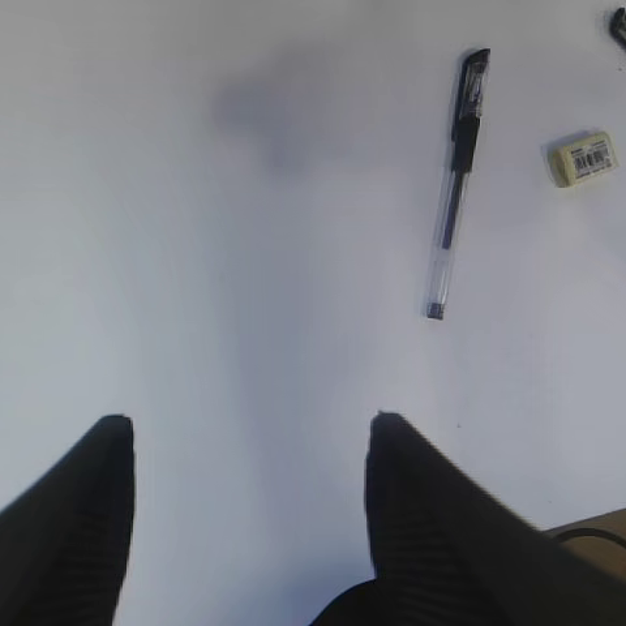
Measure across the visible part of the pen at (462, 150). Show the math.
True size: about 14.9 cm
Opposite edges: (436, 319), (478, 51)
Size in the image = sqrt((478 - 436)^2 + (319 - 51)^2) = 271 px
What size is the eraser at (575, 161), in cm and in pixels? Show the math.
True size: about 3.5 cm
Opposite edges: (553, 170), (613, 148)
Size in the image = sqrt((613 - 553)^2 + (170 - 148)^2) = 64 px
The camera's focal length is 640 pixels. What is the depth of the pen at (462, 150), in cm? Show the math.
Depth = focal length * true size / size in the image = 640 * 14.9 / 271 = 35.2 cm
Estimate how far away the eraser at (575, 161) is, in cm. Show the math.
Depth = focal length * true size / size in the image = 640 * 3.5 / 64 = 35.0 cm
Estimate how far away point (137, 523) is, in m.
0.34
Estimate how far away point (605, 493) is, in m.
0.38
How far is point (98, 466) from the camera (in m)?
0.10
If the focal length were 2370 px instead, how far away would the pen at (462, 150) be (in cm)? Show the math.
Depth = focal length * true size / size in the image = 2370 * 14.9 / 271 = 130.3 cm
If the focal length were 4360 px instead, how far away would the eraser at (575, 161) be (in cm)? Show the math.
Depth = focal length * true size / size in the image = 4360 * 3.5 / 64 = 238.4 cm
